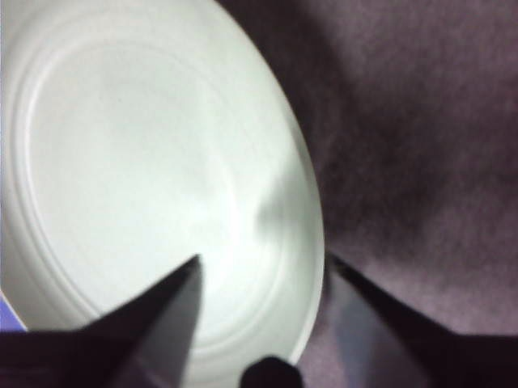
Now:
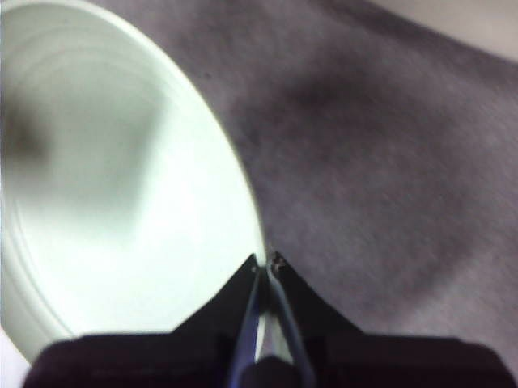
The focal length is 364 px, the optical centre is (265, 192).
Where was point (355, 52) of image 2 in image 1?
out of view
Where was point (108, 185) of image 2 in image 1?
out of view
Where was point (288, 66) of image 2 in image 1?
out of view
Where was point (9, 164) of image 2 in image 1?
out of view
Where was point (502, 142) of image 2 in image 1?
out of view
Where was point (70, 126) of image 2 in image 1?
out of view
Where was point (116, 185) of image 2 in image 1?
out of view
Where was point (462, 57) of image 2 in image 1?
out of view
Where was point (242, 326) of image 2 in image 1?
on the gripper
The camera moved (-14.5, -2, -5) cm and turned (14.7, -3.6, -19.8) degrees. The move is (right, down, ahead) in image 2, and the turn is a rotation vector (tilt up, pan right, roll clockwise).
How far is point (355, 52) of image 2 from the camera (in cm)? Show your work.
In image 1: out of view, so can't triangulate
Estimated depth: about 26.6 cm
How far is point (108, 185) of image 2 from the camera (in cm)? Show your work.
In image 1: out of view, so can't triangulate
Estimated depth: about 17.9 cm
